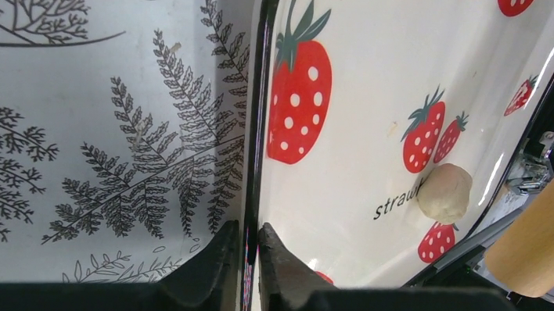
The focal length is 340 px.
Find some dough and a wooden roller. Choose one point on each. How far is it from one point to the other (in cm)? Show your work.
Dough: pixel (442, 198), depth ≈ 25.3 cm
Wooden roller: pixel (534, 255), depth ≈ 20.7 cm
Difference across the image ≈ 4.6 cm
Depth difference = 25.3 − 20.7 = 4.6 cm
Straight-line distance = √(difference across the image² + depth difference²) = √(4.6² + 4.6²) = 6.5 cm
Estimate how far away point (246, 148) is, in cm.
13.2
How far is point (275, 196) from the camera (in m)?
0.157
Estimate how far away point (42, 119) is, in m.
0.087
